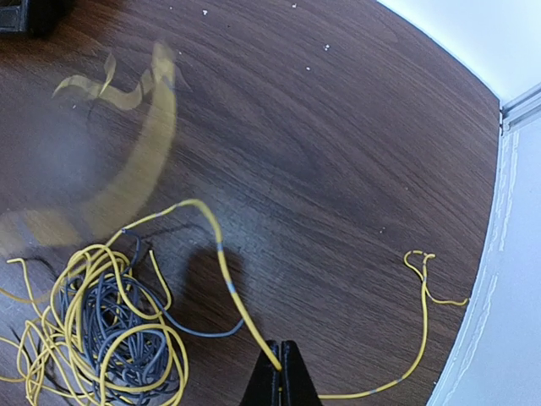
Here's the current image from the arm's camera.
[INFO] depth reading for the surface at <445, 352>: 185 mm
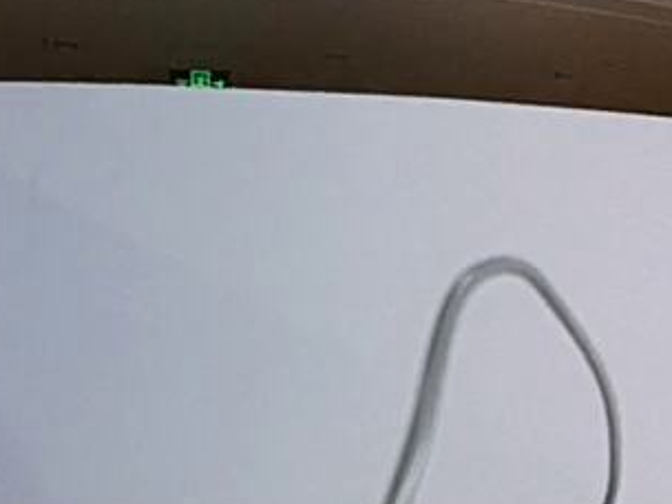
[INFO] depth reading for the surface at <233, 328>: 698 mm
